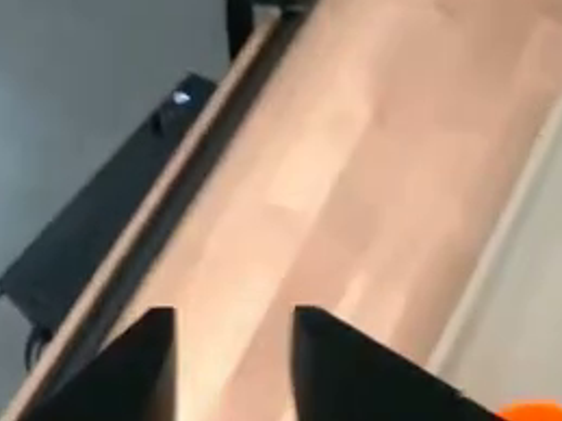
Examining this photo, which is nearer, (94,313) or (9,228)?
(94,313)

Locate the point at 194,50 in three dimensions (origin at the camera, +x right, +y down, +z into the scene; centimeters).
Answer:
(-23.0, -41.1, 180.4)

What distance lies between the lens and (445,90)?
26.34 inches

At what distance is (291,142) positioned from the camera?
0.637m

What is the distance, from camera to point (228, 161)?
62.6 cm

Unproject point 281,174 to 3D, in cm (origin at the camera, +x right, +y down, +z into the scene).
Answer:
(-0.3, -3.1, 62.1)

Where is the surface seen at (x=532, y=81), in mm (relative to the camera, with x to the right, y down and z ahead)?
(221, -116, 676)

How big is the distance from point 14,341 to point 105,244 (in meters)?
0.586

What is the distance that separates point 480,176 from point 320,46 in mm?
194

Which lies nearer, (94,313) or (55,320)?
(94,313)

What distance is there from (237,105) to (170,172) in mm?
94

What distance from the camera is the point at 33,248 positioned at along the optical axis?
38.55 inches

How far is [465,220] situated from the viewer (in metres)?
0.604

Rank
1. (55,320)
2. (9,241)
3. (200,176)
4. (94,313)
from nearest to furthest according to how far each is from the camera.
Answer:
(94,313)
(200,176)
(55,320)
(9,241)

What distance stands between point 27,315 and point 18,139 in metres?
0.850

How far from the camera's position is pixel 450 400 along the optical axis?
78 mm

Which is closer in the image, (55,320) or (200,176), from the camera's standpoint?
(200,176)

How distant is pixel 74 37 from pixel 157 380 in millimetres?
1892

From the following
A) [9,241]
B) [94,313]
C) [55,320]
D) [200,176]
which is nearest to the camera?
[94,313]

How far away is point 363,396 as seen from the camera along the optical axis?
0.080 meters

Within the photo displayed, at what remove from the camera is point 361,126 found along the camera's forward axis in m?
0.647

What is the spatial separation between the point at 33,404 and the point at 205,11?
1.520m

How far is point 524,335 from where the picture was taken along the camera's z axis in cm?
55.3
